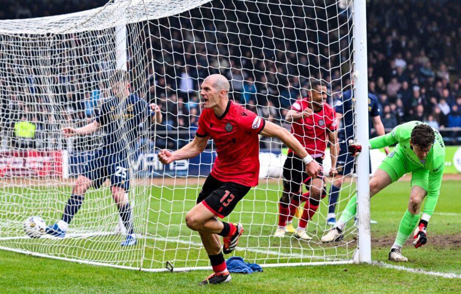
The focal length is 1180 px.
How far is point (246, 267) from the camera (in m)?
12.102
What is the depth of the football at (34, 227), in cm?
1577.3
